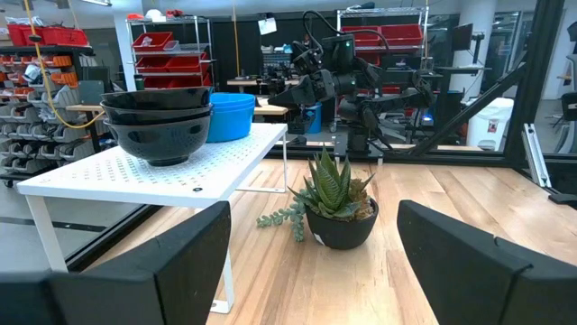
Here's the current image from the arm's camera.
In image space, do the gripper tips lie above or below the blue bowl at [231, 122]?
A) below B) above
A) below
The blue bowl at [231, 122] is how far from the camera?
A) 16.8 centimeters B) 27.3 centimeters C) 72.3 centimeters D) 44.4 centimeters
D) 44.4 centimeters
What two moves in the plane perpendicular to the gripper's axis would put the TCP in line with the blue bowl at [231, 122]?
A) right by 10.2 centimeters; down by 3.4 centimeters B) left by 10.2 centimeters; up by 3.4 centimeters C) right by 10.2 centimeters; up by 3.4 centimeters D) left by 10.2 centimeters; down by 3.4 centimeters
D) left by 10.2 centimeters; down by 3.4 centimeters
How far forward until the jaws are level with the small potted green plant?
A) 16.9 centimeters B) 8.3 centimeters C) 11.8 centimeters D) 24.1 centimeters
D) 24.1 centimeters
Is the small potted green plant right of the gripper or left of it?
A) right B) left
A) right
